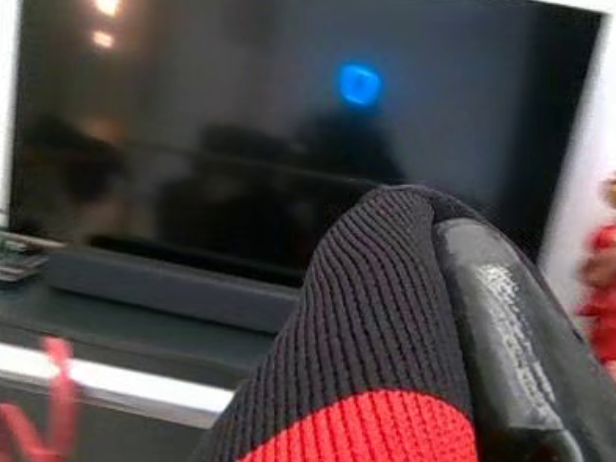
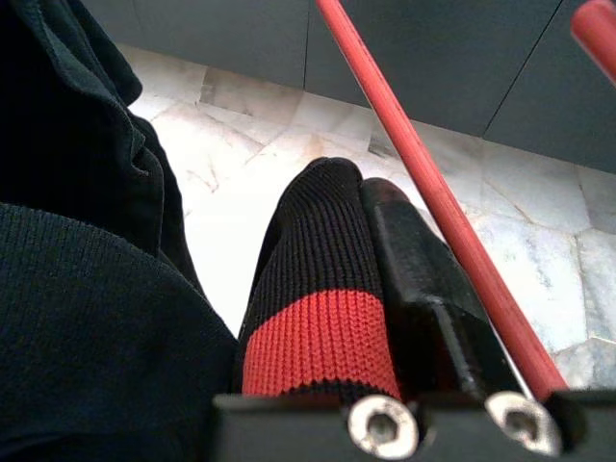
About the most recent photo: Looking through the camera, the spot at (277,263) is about 6.1 cm away.
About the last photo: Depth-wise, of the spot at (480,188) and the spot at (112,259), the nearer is the spot at (112,259).
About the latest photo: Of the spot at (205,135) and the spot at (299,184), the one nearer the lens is the spot at (299,184).
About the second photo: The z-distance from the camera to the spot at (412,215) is 6.8 cm.
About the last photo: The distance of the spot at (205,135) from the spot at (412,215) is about 108.4 cm.
